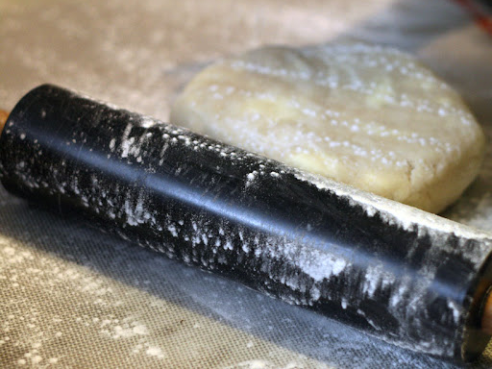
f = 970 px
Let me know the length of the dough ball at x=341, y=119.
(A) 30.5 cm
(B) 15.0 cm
B
